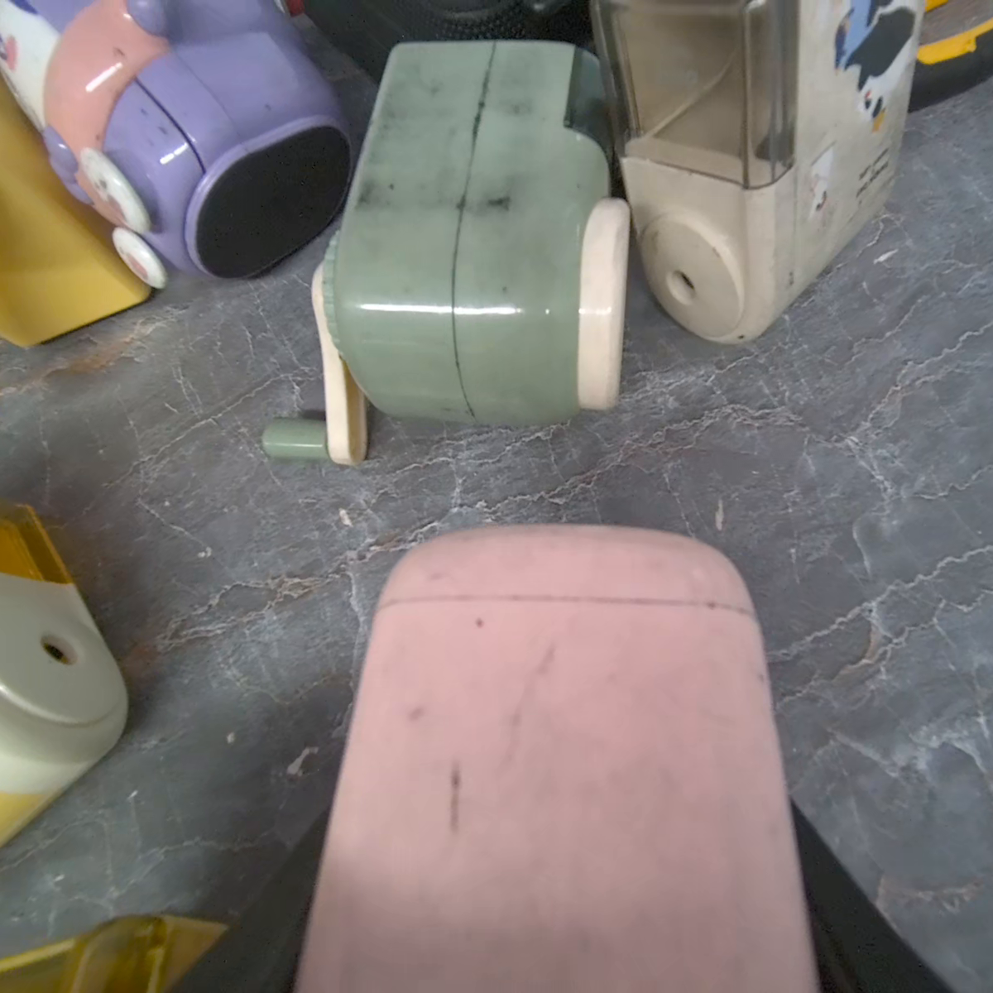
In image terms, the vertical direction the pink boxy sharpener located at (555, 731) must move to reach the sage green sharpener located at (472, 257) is up.
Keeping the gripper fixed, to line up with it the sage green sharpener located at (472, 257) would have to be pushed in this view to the right.
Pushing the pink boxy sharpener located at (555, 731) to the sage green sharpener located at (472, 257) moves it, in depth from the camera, farther
